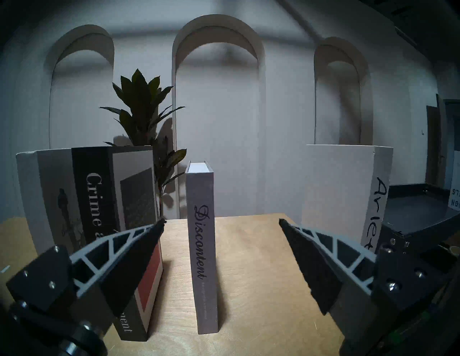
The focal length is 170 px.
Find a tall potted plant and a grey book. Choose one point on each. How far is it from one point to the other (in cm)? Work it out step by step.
Tall potted plant: at (142, 98), depth ≈ 107.9 cm
Grey book: at (198, 173), depth ≈ 18.3 cm
Gap across the image ≈ 72.1 cm
Depth gap = 107.9 - 18.3 = 89.6 cm
Distance = √(gap across the image² + depth gap²) = √(72.1² + 89.6²) = 115.0 cm
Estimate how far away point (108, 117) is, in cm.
147.0
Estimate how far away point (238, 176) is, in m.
1.75
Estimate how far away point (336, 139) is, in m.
1.84
